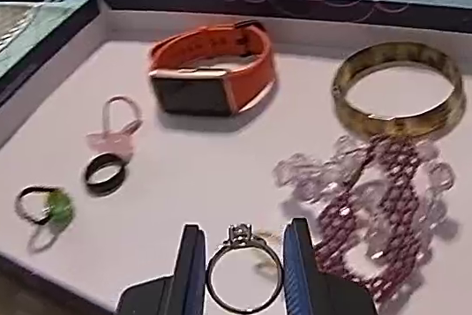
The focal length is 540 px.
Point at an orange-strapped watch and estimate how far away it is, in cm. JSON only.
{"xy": [215, 92], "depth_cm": 25.5}
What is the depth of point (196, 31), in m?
0.300
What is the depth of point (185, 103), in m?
0.265
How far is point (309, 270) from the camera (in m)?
0.100
